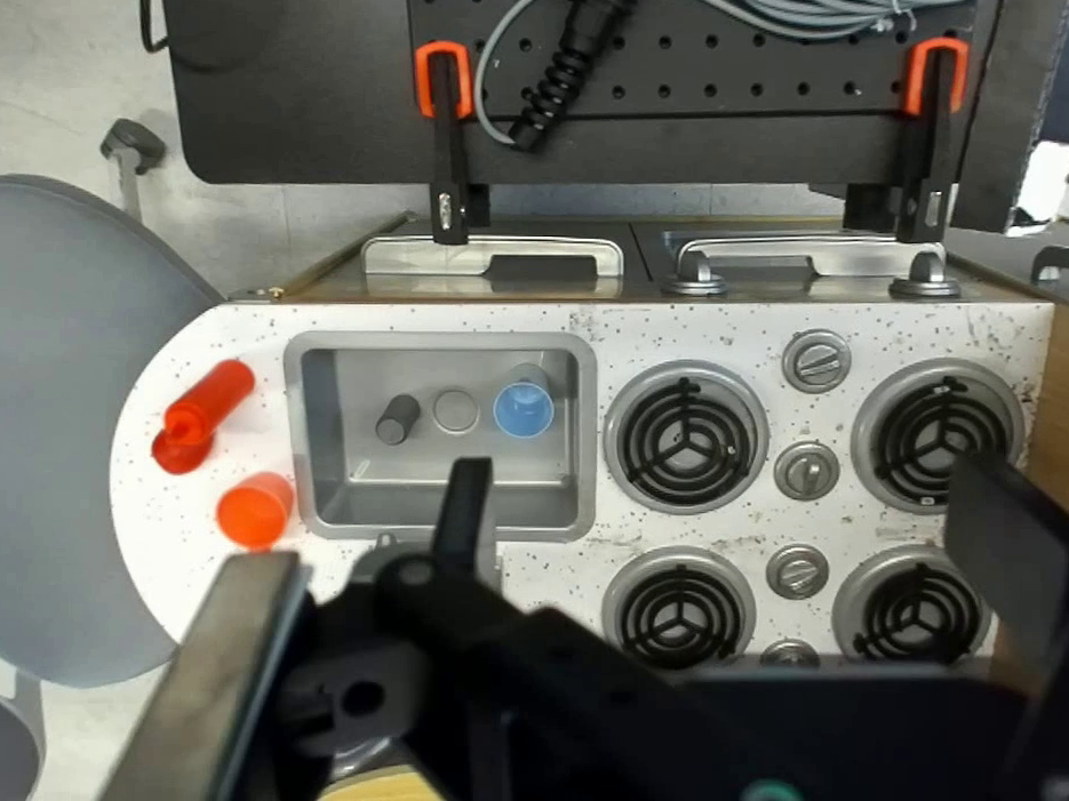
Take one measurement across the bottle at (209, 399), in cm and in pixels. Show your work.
Physical size ≈ 9.9 cm
Edges: (162, 468), (237, 360)
Apparent size = √((237 − 162)² + (468 − 360)²) = 131 px
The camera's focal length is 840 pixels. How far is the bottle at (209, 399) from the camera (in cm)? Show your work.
Depth = focal length × physical size / apparent size = 840 × 9.9 / 131 = 63.5 cm
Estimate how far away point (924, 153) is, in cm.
45.4
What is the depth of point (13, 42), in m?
1.109
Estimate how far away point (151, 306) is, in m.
0.762
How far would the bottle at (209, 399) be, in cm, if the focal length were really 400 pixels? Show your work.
Depth = focal length × physical size / apparent size = 400 × 9.9 / 131 = 30.2 cm
